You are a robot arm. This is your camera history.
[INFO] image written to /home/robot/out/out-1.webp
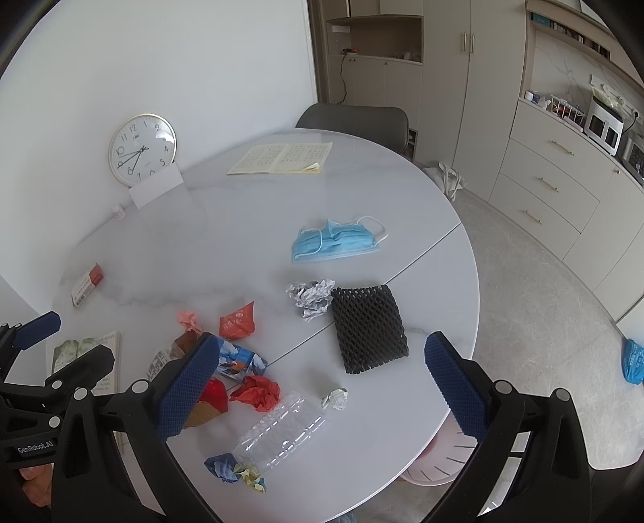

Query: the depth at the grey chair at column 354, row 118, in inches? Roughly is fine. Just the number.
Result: 33
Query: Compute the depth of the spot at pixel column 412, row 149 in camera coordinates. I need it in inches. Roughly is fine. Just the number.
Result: 79
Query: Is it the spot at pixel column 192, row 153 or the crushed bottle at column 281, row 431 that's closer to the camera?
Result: crushed bottle at column 281, row 431
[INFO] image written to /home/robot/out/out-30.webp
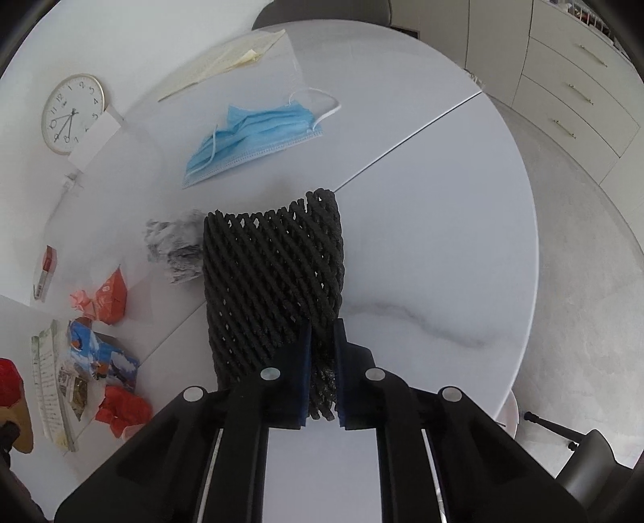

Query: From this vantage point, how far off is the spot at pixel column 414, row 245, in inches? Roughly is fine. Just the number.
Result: 6
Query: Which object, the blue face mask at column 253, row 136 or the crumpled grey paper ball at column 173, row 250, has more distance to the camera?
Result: blue face mask
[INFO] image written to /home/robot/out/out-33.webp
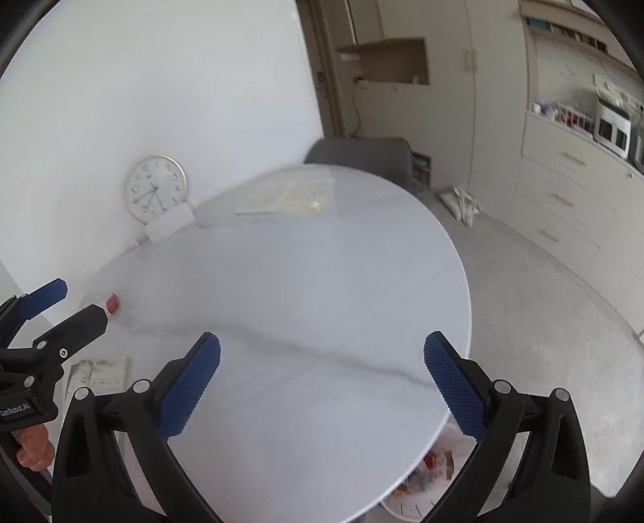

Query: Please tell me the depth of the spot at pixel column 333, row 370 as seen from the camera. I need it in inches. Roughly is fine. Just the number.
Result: 14
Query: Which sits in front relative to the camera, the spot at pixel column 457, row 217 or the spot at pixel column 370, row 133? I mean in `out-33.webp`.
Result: spot at pixel column 457, row 217
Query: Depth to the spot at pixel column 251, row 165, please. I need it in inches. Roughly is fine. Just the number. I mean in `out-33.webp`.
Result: 36
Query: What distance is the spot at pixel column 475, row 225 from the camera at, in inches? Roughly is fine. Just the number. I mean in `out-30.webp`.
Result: 6
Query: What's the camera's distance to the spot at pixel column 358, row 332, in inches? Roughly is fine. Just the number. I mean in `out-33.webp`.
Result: 16
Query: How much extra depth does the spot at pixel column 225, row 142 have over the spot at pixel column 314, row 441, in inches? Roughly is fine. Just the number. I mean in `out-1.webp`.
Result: 21
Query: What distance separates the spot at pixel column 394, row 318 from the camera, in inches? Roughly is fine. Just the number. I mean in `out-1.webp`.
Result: 14
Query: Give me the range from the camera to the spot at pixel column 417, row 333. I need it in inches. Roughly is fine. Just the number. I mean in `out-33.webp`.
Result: 15
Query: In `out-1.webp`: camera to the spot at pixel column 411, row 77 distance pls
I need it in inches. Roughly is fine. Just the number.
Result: 59
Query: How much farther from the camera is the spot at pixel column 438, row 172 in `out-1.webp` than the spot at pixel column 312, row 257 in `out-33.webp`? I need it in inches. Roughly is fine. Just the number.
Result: 49
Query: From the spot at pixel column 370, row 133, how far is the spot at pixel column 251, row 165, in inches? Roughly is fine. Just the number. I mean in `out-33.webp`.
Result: 75
